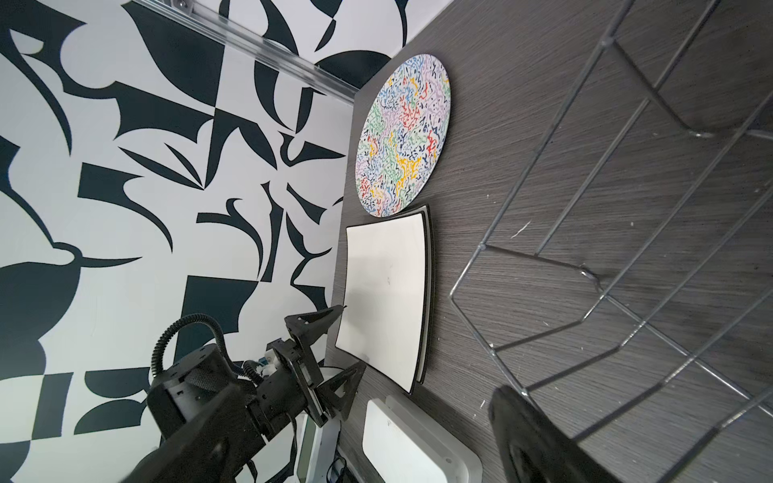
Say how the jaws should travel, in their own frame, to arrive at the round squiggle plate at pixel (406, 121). Right: 0.068m, then up: 0.056m, then forward: 0.431m
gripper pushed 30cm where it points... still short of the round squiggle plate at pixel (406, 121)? Yep
